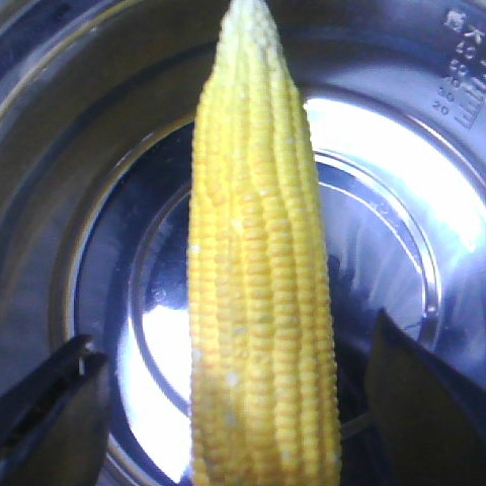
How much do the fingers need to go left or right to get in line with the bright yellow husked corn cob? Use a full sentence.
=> The lateral move that lines the hand up with the bright yellow husked corn cob is 5mm to the right.
